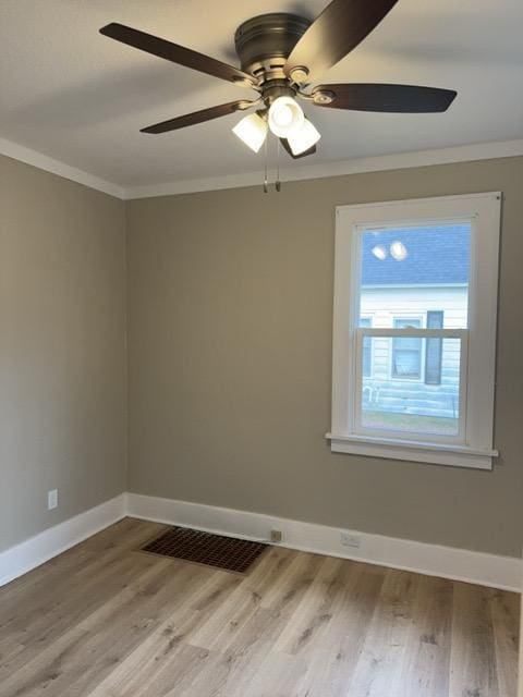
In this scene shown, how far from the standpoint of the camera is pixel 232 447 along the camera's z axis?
339 cm

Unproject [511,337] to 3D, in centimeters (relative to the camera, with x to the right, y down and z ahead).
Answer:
(135, -6, 268)

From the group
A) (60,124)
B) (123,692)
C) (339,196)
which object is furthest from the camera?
(339,196)

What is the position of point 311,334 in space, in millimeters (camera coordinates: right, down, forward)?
(315, -87, 3148)

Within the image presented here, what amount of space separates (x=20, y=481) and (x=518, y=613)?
9.15ft

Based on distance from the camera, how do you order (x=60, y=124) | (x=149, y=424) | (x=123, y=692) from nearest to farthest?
(x=123, y=692) → (x=60, y=124) → (x=149, y=424)

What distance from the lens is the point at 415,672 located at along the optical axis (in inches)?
83.2

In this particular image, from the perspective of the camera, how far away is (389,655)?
2.22 m

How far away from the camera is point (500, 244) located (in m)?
2.69

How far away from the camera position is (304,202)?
3139 millimetres

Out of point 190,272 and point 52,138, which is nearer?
point 52,138

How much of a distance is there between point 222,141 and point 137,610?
2.50 m

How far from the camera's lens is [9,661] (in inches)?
84.0

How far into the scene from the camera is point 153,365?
3631mm

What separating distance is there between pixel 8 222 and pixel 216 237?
1.27 metres

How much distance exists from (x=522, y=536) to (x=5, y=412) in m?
2.94

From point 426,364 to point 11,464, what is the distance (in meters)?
2.47

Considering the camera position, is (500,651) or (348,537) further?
(348,537)

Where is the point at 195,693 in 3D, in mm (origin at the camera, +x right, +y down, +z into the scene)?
(-261, 1367, 1964)

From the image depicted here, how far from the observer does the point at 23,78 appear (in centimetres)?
200

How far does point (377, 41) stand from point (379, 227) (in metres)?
1.33

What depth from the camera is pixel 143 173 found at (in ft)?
10.7

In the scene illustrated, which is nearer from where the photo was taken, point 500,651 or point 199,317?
point 500,651
